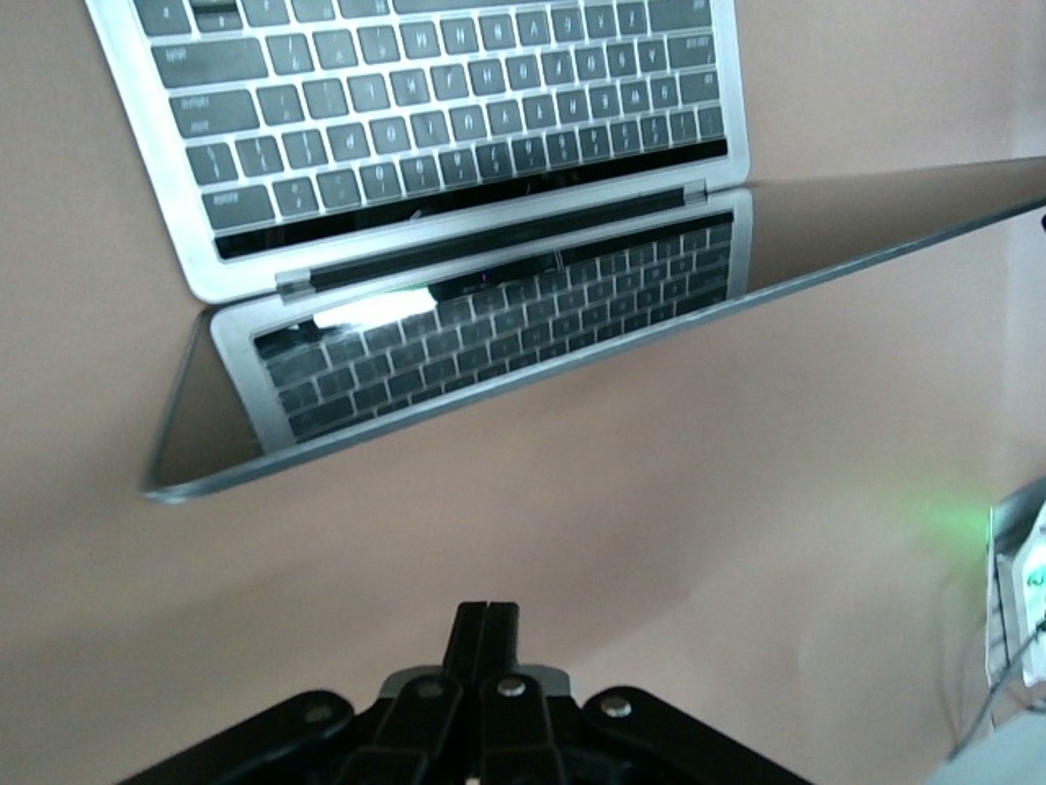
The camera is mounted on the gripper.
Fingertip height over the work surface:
0.174 m
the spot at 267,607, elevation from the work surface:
0.000 m
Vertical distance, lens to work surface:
0.310 m
